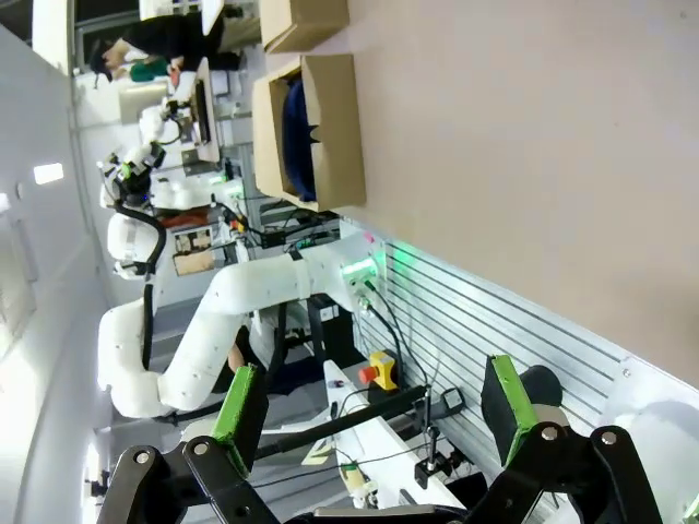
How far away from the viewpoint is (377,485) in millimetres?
1024

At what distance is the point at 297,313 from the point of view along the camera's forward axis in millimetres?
3101

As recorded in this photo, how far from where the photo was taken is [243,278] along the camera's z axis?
32.65 inches

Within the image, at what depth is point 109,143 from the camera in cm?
478.9

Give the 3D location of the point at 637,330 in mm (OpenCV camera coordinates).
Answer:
(232, 48, 260)

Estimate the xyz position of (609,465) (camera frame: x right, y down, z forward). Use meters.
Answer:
(0.066, 0.049, 0.077)

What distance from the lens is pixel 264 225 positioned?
2.652 m

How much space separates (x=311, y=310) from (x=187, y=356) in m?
1.709

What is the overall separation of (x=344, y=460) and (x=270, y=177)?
0.966m

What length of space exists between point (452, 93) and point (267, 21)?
0.413 m

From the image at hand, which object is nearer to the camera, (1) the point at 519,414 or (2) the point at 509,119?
(1) the point at 519,414

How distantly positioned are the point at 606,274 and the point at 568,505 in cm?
47.6

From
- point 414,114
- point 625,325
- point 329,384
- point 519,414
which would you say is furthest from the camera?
point 329,384

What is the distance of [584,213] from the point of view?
288 millimetres

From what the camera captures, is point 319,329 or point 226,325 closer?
point 226,325

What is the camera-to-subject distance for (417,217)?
519 millimetres

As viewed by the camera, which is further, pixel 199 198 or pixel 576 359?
pixel 199 198

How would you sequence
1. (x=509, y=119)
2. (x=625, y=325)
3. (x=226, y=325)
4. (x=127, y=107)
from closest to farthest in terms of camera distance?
1. (x=625, y=325)
2. (x=509, y=119)
3. (x=226, y=325)
4. (x=127, y=107)

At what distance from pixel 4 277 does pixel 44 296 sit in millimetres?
732

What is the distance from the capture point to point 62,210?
3.605 meters

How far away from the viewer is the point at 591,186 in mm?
275

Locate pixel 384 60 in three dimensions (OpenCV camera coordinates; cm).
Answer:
(4.8, -28.3, 48.5)

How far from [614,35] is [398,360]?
2.760ft
